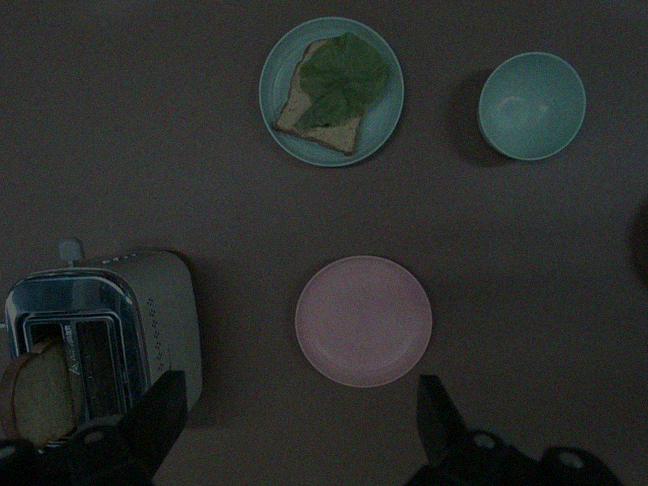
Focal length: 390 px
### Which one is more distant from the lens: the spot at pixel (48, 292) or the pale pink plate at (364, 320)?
the pale pink plate at (364, 320)

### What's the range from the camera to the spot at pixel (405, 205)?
22.5 inches

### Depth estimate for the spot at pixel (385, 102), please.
21.3 inches

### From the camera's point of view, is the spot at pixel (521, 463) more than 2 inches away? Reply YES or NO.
YES

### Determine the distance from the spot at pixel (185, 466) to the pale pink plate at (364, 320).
15.0 inches

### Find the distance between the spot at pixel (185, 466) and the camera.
24.8 inches

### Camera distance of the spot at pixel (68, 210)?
23.2 inches

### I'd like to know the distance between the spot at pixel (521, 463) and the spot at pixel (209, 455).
25.2 inches

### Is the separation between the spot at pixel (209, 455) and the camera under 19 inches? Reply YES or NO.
NO

